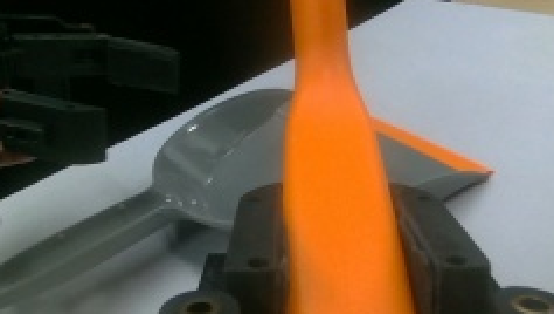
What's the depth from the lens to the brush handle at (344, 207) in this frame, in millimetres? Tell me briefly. About 91 millimetres.
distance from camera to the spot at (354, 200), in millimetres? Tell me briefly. Somewhere near 92 millimetres.
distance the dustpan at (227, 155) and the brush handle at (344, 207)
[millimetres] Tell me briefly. Straight line: 266 millimetres.
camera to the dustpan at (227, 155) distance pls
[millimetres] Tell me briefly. It's roughly 353 millimetres from the lens.
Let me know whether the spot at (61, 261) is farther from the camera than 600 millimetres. No
